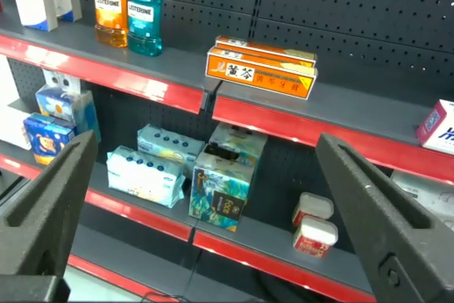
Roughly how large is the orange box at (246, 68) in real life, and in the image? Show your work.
Real size ≈ 18.1 cm
Edge pixels: (208, 59), (312, 84)
Size in the image = √((312 - 208)² + (84 - 59)²) = 107 px
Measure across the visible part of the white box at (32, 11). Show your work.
Real size ≈ 7.6 cm
Edge pixels: (18, 11), (54, 11)
Size in the image = 54 - 18 = 36 px
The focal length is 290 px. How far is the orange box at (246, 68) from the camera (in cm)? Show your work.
Distance = focal length × real size / size in the image = 290 × 18.1 / 107 = 49.1 cm
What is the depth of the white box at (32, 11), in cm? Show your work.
Distance = focal length × real size / size in the image = 290 × 7.6 / 36 = 61.2 cm
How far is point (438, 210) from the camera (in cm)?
68.7
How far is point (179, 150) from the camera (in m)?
0.82
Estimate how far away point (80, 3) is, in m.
0.69
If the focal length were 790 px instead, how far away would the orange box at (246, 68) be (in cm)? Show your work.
Distance = focal length × real size / size in the image = 790 × 18.1 / 107 = 133.6 cm
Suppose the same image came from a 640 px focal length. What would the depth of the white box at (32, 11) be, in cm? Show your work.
Distance = focal length × real size / size in the image = 640 × 7.6 / 36 = 135.1 cm
